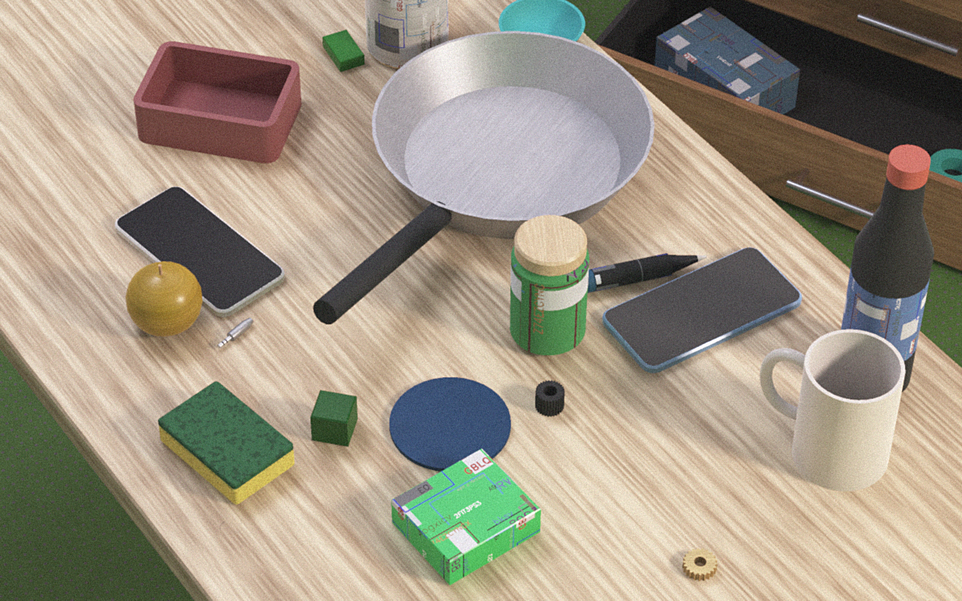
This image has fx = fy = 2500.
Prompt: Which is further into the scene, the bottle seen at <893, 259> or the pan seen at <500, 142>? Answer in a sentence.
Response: Of the bottle seen at <893, 259> and the pan seen at <500, 142>, the one with the larger depth is the pan.

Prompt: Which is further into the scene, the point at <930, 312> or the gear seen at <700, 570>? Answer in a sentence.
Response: Of the point at <930, 312> and the gear seen at <700, 570>, the one with the larger depth is the point at <930, 312>.

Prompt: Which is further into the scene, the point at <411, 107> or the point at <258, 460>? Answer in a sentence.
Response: Of the point at <411, 107> and the point at <258, 460>, the one with the larger depth is the point at <411, 107>.

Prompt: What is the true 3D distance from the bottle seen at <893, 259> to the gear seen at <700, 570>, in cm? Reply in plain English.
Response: Straight-line distance, the bottle seen at <893, 259> to the gear seen at <700, 570>: 27 centimeters.

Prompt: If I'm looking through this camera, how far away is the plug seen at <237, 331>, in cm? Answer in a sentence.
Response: The camera's distance to the plug seen at <237, 331> comes out to 201 centimeters.

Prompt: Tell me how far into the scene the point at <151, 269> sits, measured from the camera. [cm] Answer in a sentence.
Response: From where the picture was taken, the point at <151, 269> is about 199 centimeters away.

